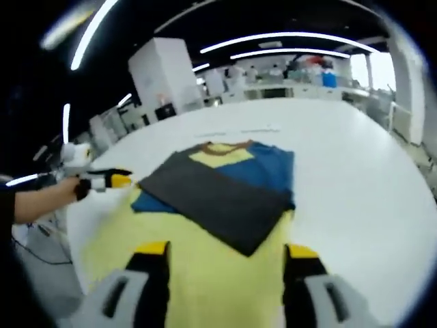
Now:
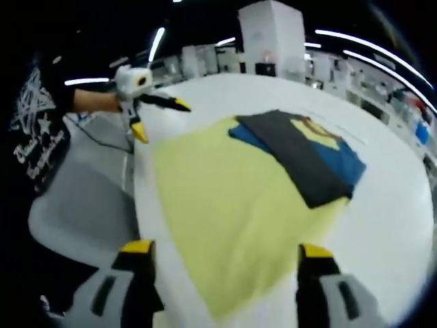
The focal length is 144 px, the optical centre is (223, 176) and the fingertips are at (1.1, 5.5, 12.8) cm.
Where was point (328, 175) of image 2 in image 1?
[252, 199]
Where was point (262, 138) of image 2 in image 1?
[163, 199]
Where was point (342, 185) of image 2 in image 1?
[276, 198]
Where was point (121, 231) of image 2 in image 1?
out of view
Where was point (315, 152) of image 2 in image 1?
[227, 177]
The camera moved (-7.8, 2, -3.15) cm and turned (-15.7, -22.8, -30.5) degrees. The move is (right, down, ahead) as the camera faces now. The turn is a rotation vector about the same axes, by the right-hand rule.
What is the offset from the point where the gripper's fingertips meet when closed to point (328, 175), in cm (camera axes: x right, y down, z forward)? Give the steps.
In image 1: (252, 199)
Lens distortion: too large to triangulate
Depth by eye ≈ 19.8 cm
Right of the camera ≈ 17.7 cm
Down from the camera ≈ -0.2 cm
Offset = (right, down, depth) - fingertips = (17.7, -0.2, 19.8) - (1.1, 5.5, 12.8) = (16.6, -5.7, 7.0) cm
Between the fingers? no
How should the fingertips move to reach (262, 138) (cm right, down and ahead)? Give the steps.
In image 1: (163, 199)
Lens distortion: too large to triangulate
Depth by eye ≈ 29.3 cm
Right of the camera ≈ 8.3 cm
Down from the camera ≈ -8.2 cm
Offset = (right, down, depth) - fingertips = (8.3, -8.2, 29.3) - (1.1, 5.5, 12.8) = (7.2, -13.7, 16.5) cm
Between the fingers? no
